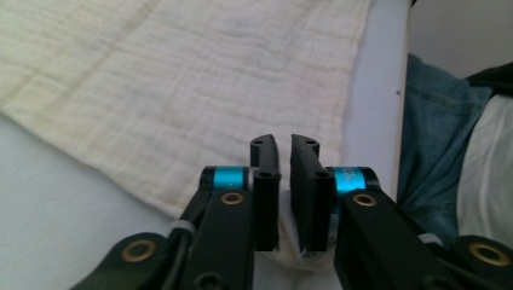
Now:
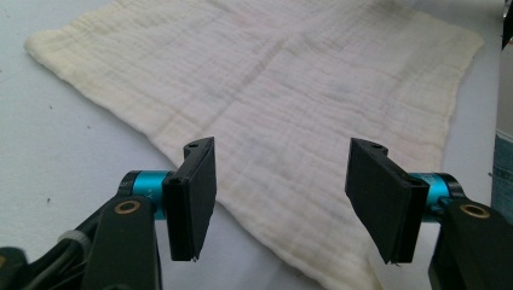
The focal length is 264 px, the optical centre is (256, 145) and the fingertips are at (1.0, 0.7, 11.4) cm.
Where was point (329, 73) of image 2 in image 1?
[228, 8]
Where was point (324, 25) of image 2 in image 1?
out of view
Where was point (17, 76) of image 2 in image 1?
out of view
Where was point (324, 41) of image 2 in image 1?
out of view
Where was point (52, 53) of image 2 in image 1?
out of view
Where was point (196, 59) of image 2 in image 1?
[64, 9]
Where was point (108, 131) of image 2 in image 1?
out of view
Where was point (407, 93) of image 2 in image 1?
[314, 21]
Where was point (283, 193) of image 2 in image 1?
[173, 144]
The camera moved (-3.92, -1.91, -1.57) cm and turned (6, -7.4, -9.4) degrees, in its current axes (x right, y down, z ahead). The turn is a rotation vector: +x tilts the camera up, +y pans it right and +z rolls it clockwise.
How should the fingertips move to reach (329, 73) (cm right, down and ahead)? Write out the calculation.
Match in image 1: (228, 8)
Lens distortion: small
Corrected for the turn = (228, 8) rotated by (-6, 7.4, 9.4) degrees = (282, 41)
Shift in x = 282 - 329 = -47 px
Pixels from centre = 282 - 256 = 26 px
Depth = (focal length * move right - pixels from centre * move ahead) / shift = (264 * (-3.92) - 26 * (-1.57)) / (-47) = (-1034.88 - (-40.82)) / (-47) = -994.06 / (-47) = 21.2 cm
Right of the camera = (x - centre x) * depth / focal length = (329 - 256) * 21.2 / 264 = 5.9 cm
Down from the camera = (y - centre y) * depth / focal length = (73 - 145) * 21.2 / 264 = -5.8 cm
Offset = (right, down, depth) - fingertips = (5.9, -5.8, 21.2) - (1.0, 0.7, 11.4) = (4.9, -6.5, 9.8) cm
Between the fingers? no
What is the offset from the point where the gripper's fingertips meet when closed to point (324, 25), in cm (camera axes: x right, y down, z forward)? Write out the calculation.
Match in image 1: out of view, so can't triangulate
Estimated depth: about 25.4 cm
Right of the camera = (x - centre x) * depth / focal length = (324 - 256) * 25.4 / 264 = 6.5 cm
Down from the camera = (y - centre y) * depth / focal length = (25 - 145) * 25.4 / 264 = -11.5 cm
Offset = (right, down, depth) - fingertips = (6.5, -11.5, 25.4) - (1.0, 0.7, 11.4) = (5.5, -12.2, 14.0) cm
Between the fingers? no
